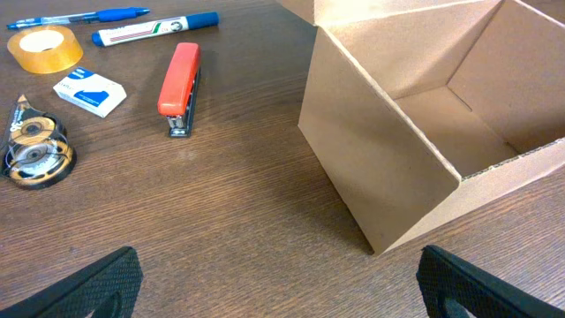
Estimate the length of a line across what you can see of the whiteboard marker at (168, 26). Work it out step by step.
True span: about 13.7 cm
Opposite edges: (93, 40), (218, 18)
Span in pixels = sqrt((218 - 93)^2 + (40 - 18)^2) = 127 px
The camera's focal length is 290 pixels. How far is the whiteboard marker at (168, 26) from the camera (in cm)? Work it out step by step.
Distance from the camera = focal length * true span / span in pixels = 290 * 13.7 / 127 = 31.3 cm
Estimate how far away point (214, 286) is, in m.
0.18
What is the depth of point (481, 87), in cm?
28.5
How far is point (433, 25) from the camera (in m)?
0.24
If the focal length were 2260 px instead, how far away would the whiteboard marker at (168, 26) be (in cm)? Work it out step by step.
Distance from the camera = focal length * true span / span in pixels = 2260 * 13.7 / 127 = 243.8 cm
